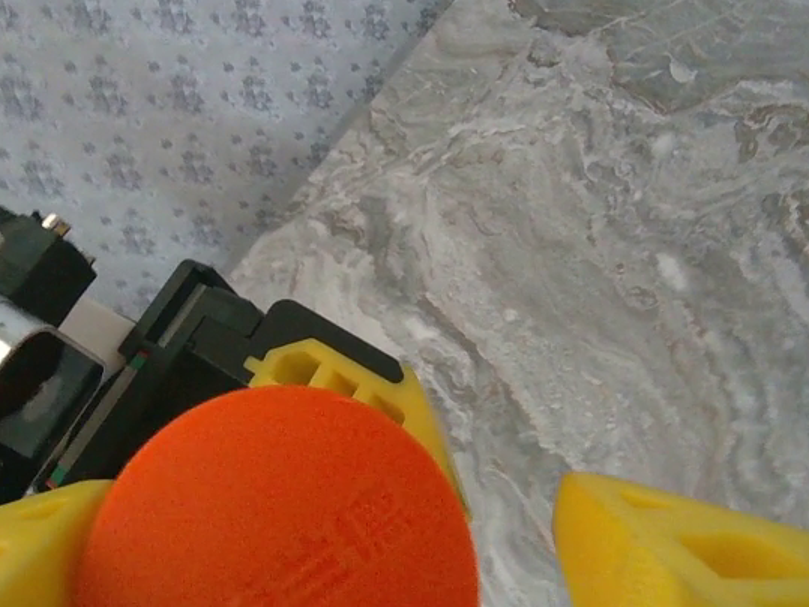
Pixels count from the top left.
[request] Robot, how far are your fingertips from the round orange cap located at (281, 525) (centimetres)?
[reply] 2.0cm.
